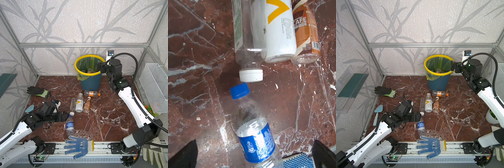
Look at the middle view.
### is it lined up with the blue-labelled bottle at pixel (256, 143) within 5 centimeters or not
no

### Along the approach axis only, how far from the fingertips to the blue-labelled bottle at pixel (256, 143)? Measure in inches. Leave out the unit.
2.2

